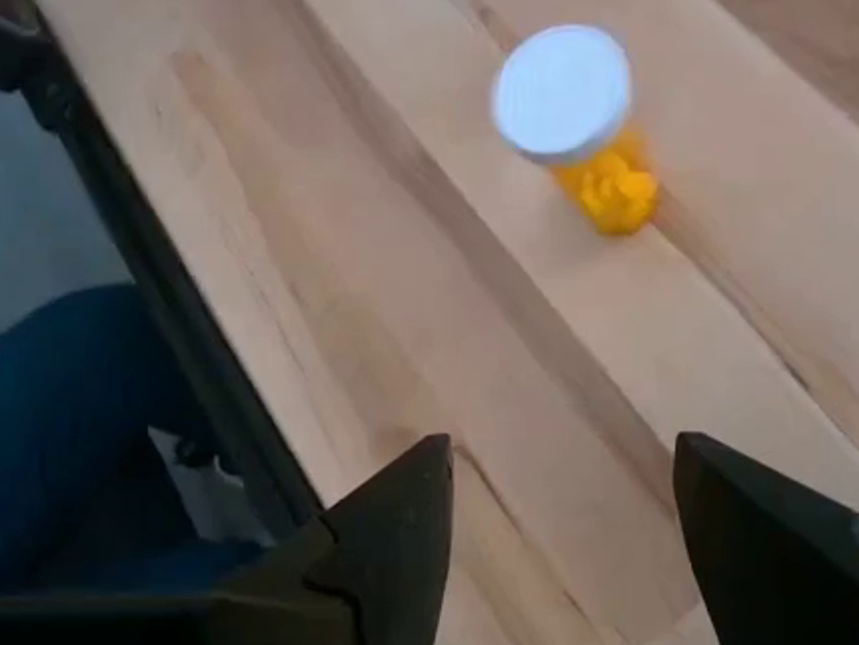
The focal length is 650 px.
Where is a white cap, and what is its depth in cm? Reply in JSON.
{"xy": [564, 88], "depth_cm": 12.3}
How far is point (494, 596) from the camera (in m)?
0.180
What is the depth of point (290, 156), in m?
0.226
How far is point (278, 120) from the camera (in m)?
0.230
